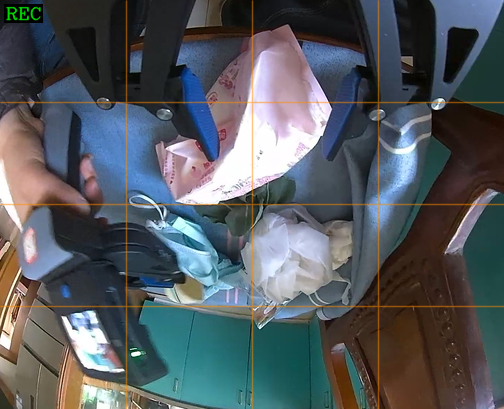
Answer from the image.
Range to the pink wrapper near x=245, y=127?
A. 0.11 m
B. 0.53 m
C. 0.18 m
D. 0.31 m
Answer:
A.
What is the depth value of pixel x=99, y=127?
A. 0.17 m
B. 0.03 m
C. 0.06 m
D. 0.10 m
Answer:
A.
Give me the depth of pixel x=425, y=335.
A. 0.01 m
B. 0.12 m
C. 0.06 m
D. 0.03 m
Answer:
B.
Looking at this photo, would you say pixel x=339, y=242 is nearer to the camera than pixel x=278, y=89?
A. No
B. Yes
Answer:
A.
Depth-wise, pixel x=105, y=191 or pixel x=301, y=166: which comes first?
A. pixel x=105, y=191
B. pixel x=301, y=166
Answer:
B.
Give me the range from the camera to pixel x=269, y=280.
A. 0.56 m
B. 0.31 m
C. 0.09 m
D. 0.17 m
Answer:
D.
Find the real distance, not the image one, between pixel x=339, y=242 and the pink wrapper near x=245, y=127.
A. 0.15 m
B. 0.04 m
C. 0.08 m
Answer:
A.
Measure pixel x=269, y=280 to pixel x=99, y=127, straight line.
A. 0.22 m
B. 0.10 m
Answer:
A.
